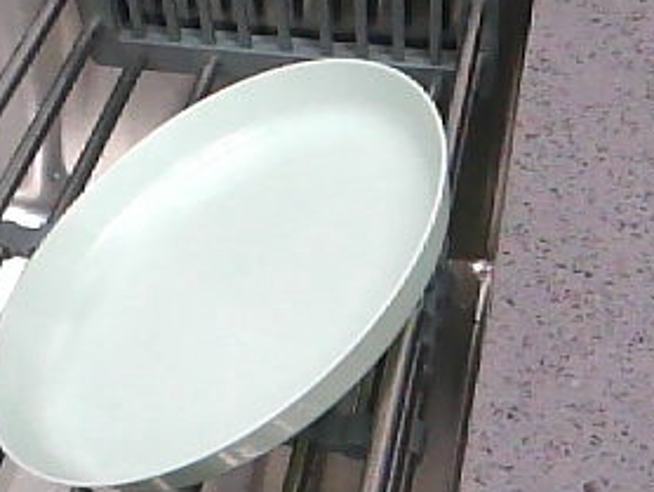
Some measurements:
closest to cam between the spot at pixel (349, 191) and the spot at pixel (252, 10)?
spot at pixel (349, 191)
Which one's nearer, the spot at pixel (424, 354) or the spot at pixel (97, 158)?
spot at pixel (424, 354)
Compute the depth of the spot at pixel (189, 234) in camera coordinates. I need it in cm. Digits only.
43.4
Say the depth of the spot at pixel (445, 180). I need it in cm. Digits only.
35.1
